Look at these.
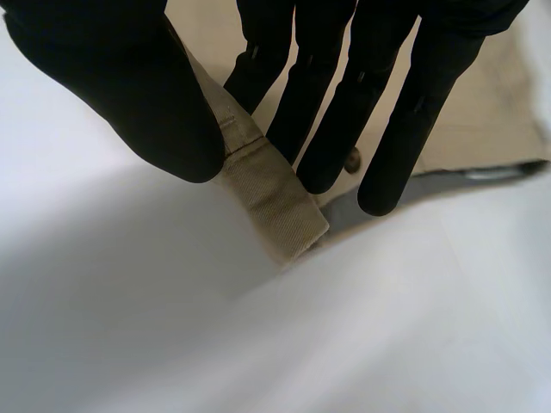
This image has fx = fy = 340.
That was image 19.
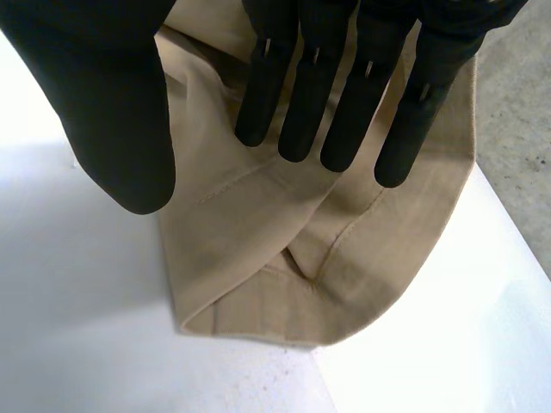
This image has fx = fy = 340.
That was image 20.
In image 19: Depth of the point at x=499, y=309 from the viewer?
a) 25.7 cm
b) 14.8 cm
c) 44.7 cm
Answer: a)
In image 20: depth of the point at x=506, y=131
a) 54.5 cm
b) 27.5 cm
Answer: a)
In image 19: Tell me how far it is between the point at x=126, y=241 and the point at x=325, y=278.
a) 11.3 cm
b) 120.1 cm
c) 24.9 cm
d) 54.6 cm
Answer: a)
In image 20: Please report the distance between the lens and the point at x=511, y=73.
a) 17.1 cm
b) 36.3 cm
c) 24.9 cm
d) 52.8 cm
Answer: d)
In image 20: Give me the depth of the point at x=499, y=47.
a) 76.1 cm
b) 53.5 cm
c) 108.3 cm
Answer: b)
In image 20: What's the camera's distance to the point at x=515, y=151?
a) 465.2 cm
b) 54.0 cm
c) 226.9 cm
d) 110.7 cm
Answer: b)
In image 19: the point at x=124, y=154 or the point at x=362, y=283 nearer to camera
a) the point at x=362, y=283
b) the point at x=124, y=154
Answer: b)
